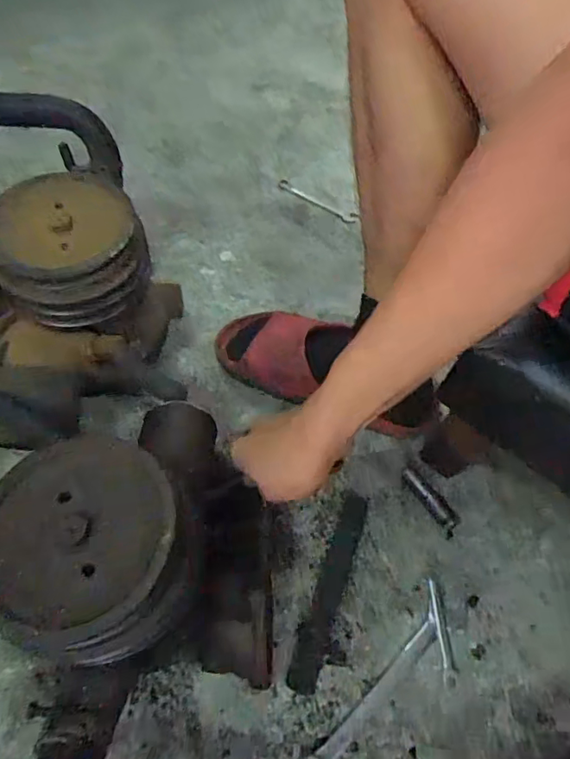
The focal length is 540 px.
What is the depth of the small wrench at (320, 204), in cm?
87.3
